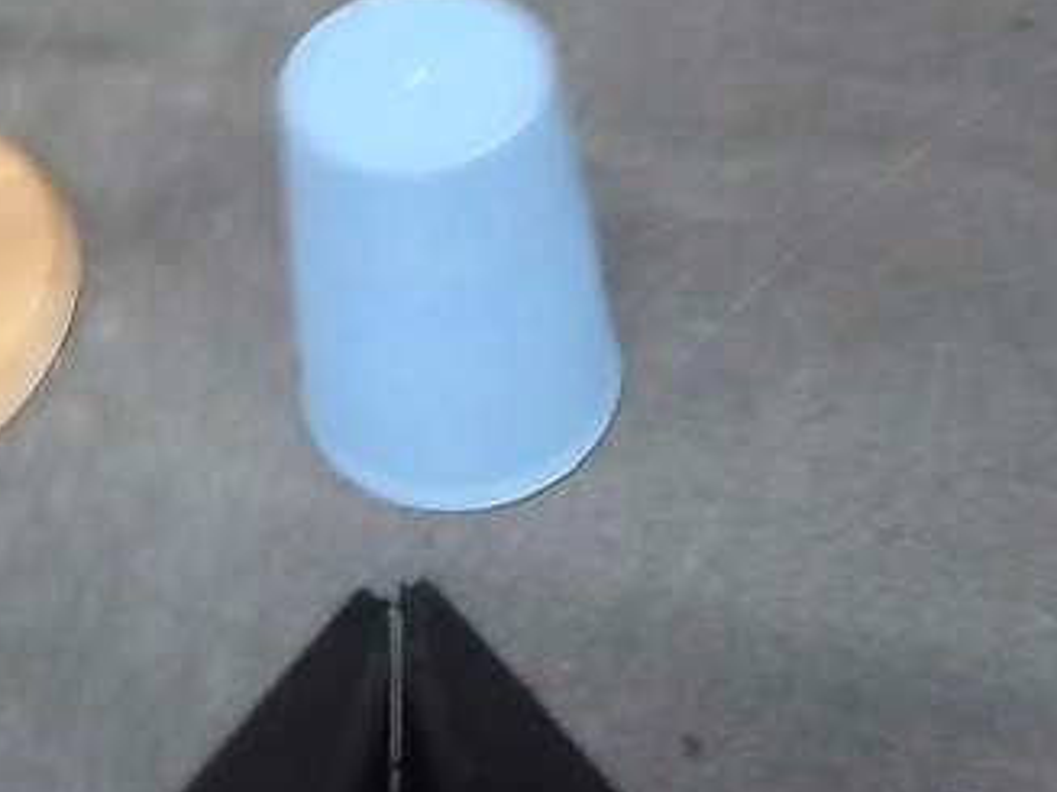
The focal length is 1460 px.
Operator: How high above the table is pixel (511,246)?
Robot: 7.9 cm
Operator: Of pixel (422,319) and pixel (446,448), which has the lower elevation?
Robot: pixel (446,448)
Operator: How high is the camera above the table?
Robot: 31.1 cm
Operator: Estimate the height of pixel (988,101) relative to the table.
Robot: 0.0 cm
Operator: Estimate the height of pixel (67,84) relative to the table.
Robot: 0.0 cm
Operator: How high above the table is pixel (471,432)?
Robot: 2.9 cm
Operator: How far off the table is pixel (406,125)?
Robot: 10.6 cm
